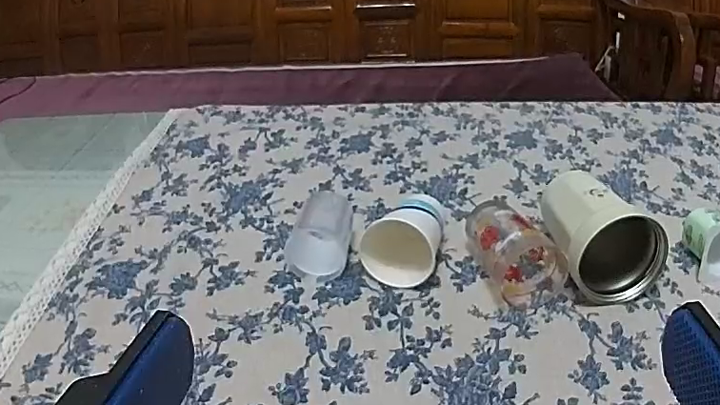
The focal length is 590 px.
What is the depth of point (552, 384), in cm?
42.1
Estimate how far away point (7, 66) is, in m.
1.518
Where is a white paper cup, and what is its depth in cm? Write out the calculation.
Pixel: (401, 246)
Endpoints: (365, 230), (439, 248)
Apparent size = sqrt((439 - 365)**2 + (248 - 230)**2) = 76 px
True size ~ 6.9 cm
Depth = focal length * true size / apparent size = 590 * 6.9 / 76 = 53.6 cm
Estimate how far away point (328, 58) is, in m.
1.566
